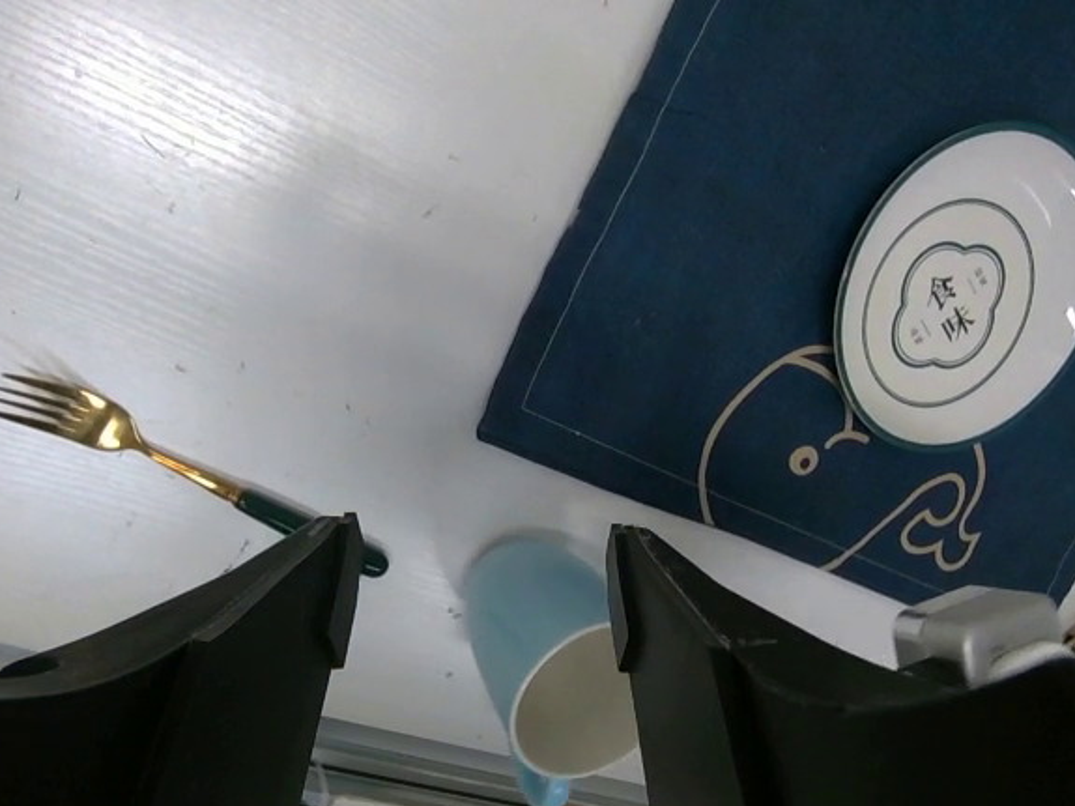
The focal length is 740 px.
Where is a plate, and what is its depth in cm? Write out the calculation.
Position in the image: (971, 279)
Opposite edges: (893, 440), (1047, 133)
Span in the image = √((1047 − 893)² + (440 − 133)²) = 343 px
True span ≈ 18.0 cm
Distance = focal length × true span / span in the image = 740 × 18.0 / 343 = 38.8 cm
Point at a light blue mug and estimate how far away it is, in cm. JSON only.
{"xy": [539, 627], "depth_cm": 31.8}
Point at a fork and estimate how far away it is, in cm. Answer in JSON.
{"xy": [73, 412], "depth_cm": 32.3}
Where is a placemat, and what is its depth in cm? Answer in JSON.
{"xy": [668, 374], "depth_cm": 39.0}
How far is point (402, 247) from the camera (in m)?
0.335
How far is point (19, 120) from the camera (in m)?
0.284
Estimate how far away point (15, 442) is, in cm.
32.2
